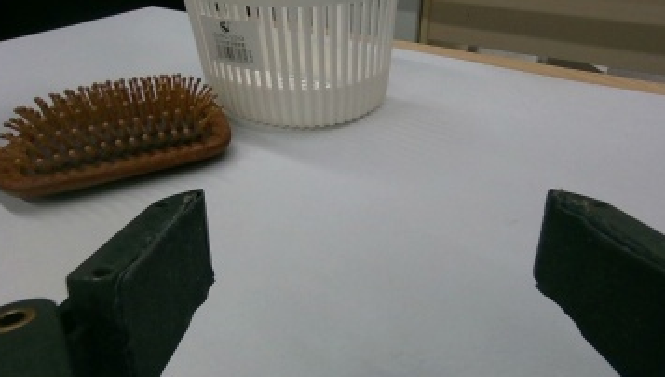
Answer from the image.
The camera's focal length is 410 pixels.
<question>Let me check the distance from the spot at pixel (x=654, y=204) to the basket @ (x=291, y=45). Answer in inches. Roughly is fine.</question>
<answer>approximately 9 inches</answer>
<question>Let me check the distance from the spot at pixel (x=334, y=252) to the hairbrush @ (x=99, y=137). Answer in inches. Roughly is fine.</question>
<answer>approximately 6 inches</answer>
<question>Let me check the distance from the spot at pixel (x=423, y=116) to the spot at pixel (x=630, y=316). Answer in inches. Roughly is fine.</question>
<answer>approximately 9 inches</answer>
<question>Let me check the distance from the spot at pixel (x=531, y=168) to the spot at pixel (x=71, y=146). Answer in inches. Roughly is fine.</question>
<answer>approximately 10 inches</answer>
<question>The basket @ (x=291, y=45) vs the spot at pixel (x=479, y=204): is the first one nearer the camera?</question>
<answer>no</answer>
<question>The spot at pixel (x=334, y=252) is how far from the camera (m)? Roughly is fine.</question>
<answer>approximately 0.19 meters</answer>
